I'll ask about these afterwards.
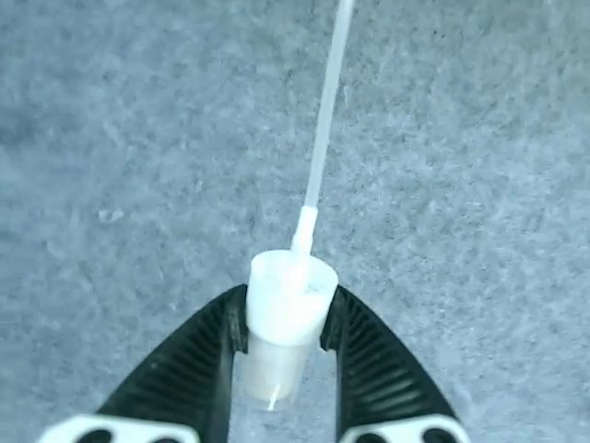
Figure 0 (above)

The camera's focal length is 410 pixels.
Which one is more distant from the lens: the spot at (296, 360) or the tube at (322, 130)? the tube at (322, 130)
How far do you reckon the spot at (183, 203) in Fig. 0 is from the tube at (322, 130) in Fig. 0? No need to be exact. 75 millimeters
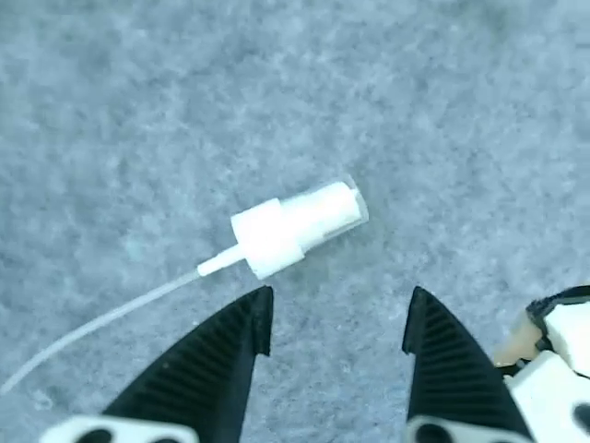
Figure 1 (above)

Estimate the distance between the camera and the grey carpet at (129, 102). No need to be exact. 120 millimeters
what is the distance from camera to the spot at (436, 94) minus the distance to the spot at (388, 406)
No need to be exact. -75 millimeters
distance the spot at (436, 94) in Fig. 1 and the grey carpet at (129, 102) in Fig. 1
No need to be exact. 94 millimeters
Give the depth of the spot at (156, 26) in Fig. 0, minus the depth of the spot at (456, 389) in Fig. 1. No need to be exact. 89 millimeters
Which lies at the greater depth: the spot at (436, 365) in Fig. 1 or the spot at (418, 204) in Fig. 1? the spot at (418, 204) in Fig. 1
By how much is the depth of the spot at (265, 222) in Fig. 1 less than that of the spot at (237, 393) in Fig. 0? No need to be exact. 100 millimeters
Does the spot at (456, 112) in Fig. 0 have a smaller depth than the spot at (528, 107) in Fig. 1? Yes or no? no
